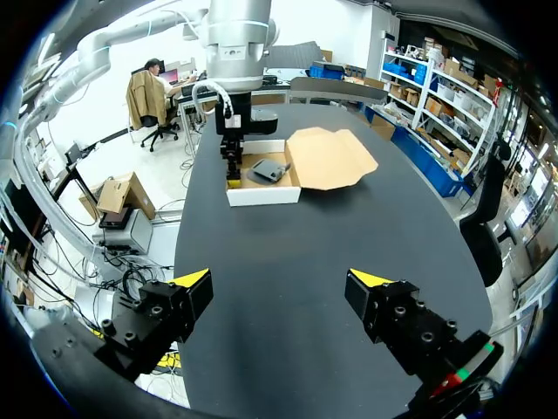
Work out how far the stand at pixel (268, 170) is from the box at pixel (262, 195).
~8.8 cm
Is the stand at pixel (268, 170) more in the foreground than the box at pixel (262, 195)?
no
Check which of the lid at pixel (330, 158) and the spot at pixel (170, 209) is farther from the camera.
the spot at pixel (170, 209)
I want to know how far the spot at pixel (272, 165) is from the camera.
~42.9 cm
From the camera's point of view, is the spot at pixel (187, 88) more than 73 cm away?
yes
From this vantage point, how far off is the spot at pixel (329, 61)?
~247.9 cm
